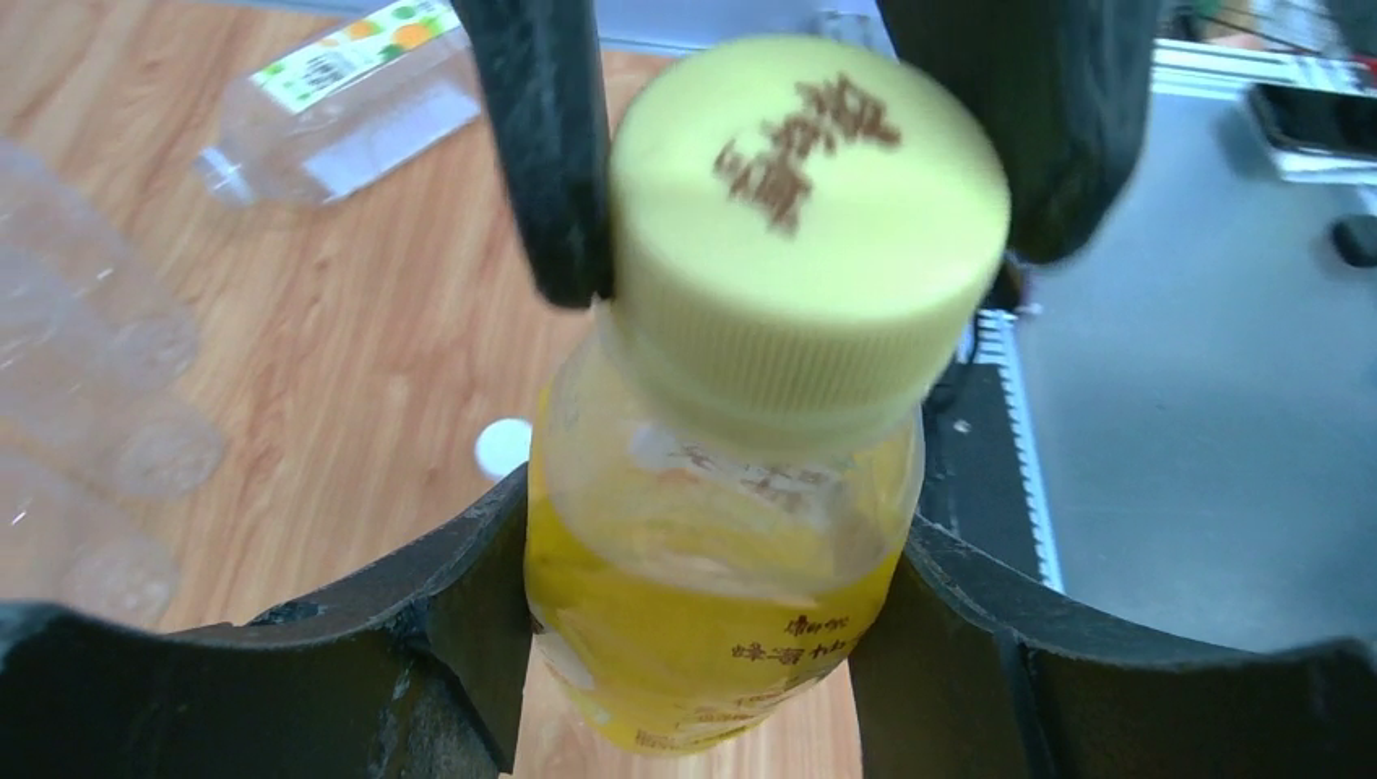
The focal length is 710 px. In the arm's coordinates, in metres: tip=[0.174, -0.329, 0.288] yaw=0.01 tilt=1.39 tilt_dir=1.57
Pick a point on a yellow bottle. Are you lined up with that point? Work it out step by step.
Yellow bottle: at (811, 190)
Going straight down, the gripper lands at: (694, 478)
Gap right in the picture ≈ 0.004 m
Gap up in the picture ≈ -0.016 m (measured in the arm's xy plane; from this camera angle, the point appears above the landing spot)
Picture right, in the arm's axes = (cos(yaw), sin(yaw)) = (cos(0.01), sin(0.01)) = (1.000, 0.010)
Picture up, in the arm's axes = (-sin(yaw), cos(yaw)) = (-0.010, 1.000)
Move = gap right · picture right + gap up · picture up = 0.004 · (1.000, 0.010) + (-0.016) · (-0.010, 1.000) = (0.004, -0.016) m
New position = tip + move = (0.174, -0.329) + (0.004, -0.016) = (0.178, -0.345) m
Distance to move = √(0.004² + (-0.016)²) = 0.016 m
Lined up (within 0.02 m)? 0.016 < 0.02, so yes
